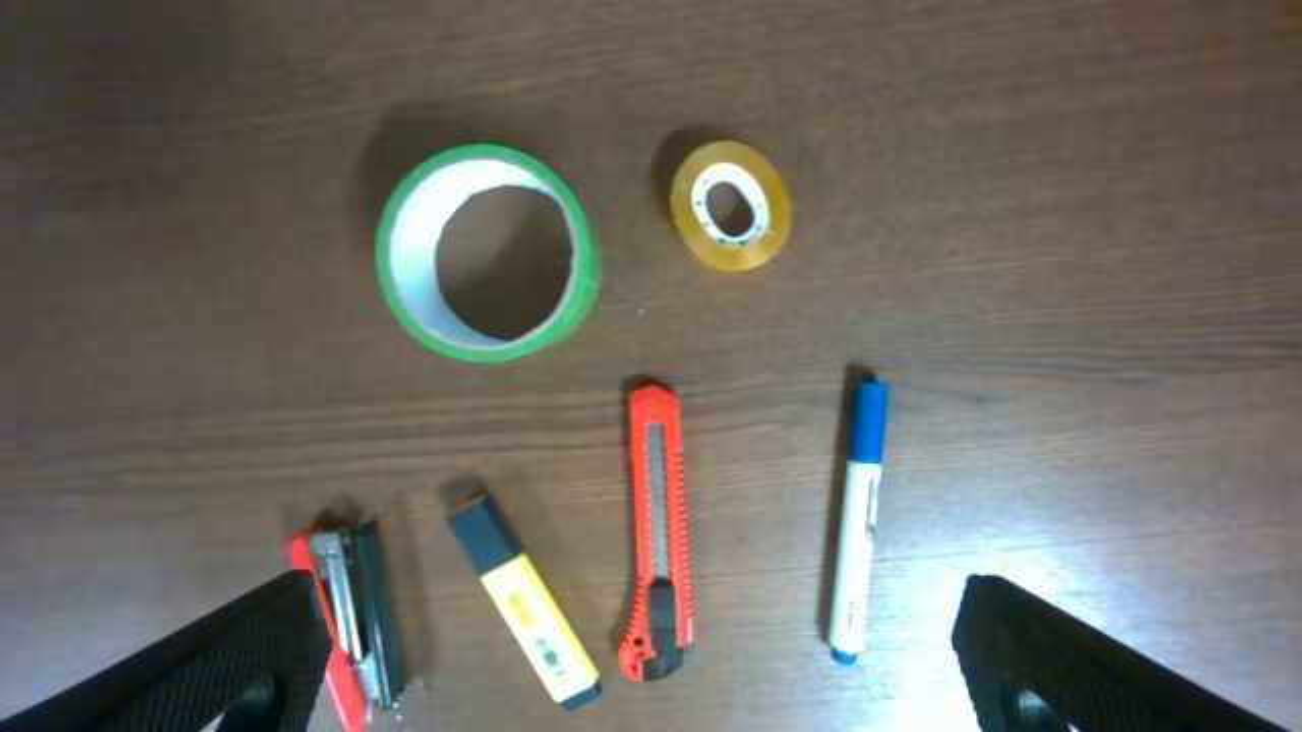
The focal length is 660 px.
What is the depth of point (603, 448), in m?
0.329
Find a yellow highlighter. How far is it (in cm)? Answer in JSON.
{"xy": [509, 576], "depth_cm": 31.9}
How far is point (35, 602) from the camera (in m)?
0.348
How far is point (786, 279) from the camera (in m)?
0.319
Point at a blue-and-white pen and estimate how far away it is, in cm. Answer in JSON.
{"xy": [847, 631], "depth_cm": 31.9}
